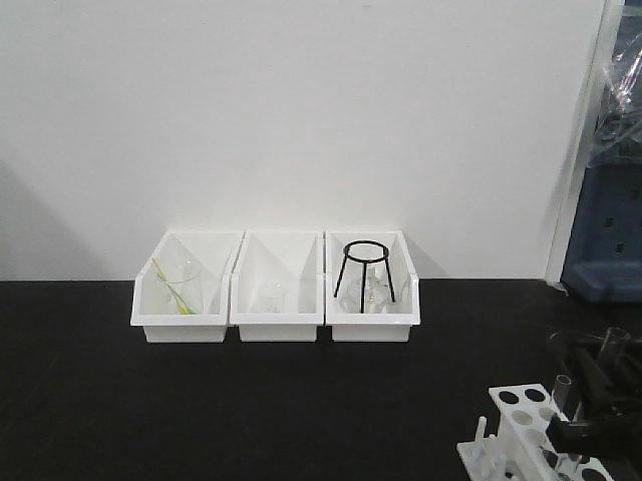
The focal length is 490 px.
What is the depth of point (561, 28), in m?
0.839
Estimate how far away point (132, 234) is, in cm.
99.8
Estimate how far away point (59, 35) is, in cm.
83.9
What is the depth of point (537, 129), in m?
0.917
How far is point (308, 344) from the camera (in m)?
0.838
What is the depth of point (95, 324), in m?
0.904
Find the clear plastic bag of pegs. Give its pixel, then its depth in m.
(617, 138), 0.821 m
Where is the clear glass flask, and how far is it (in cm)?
(377, 300), 92.0 cm
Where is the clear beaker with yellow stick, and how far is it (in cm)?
(184, 287), 99.0 cm
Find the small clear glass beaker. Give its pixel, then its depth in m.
(272, 293), 0.970 m
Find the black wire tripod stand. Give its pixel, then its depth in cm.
(347, 246), 98.9 cm
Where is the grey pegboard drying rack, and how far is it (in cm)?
(603, 261), 98.5 cm
